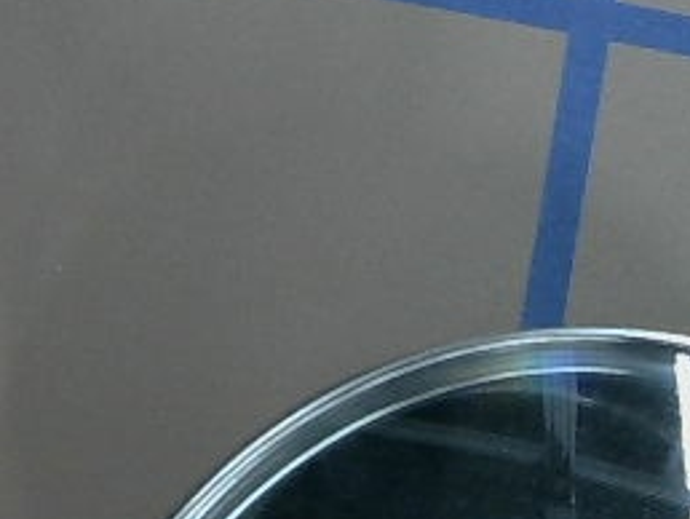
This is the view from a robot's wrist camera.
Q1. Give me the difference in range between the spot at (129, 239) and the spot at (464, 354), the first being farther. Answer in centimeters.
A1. 6.7 centimeters

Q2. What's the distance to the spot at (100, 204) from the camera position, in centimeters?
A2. 29.4 centimeters

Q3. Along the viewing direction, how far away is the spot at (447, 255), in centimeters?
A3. 29.3 centimeters

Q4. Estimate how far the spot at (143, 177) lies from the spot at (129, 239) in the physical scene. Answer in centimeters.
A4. 1.5 centimeters

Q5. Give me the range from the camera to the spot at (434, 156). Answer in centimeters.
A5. 29.4 centimeters

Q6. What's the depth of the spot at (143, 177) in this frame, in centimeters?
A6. 29.4 centimeters

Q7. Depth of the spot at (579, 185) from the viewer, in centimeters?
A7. 29.3 centimeters

